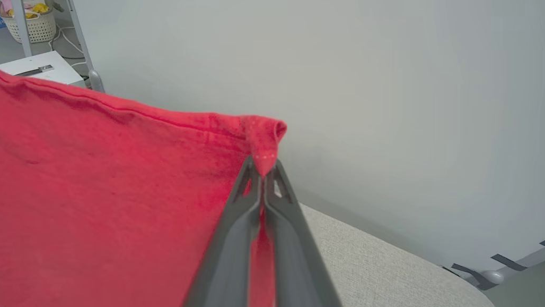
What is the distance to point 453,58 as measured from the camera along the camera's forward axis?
0.364 m

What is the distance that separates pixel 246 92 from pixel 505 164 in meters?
0.464

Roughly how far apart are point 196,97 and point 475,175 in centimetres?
58.5

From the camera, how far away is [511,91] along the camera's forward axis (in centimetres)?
36.0

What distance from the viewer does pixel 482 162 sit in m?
0.440

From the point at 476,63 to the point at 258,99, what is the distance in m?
0.361

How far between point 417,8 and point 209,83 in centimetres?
41.5

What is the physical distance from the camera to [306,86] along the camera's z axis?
1.591 feet

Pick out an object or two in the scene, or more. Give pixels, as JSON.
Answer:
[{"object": "basket", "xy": [28, 18]}]

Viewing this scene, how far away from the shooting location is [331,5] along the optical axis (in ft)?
1.247

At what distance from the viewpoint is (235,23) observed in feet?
1.511

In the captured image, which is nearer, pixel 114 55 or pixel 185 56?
pixel 185 56

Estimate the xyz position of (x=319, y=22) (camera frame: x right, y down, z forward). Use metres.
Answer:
(0.074, -0.205, 0.402)

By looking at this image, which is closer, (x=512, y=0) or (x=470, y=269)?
(x=512, y=0)

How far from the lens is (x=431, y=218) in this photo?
0.556 m

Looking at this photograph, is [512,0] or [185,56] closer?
[512,0]

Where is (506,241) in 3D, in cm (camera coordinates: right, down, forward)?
(44.0, 16.5, 51.8)

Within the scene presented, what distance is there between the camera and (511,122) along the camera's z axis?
0.386 metres
